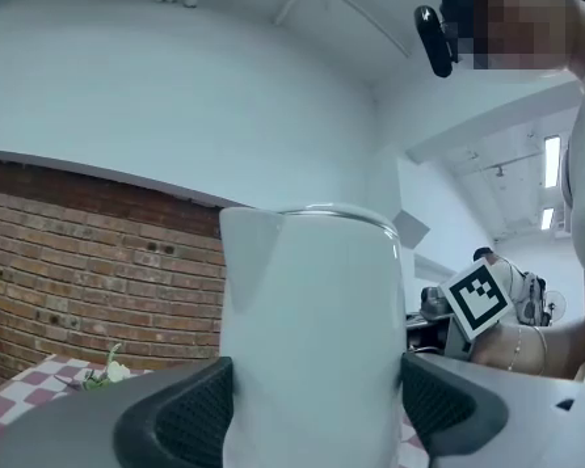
point (249, 351) depth: 7 centimetres
point (141, 270) range from camera: 69 centimetres
point (475, 106) depth (from camera): 81 centimetres
lens-to-point (323, 198) distance: 105 centimetres
point (188, 213) z-depth: 84 centimetres
further back: point (308, 441) or point (342, 136): point (342, 136)
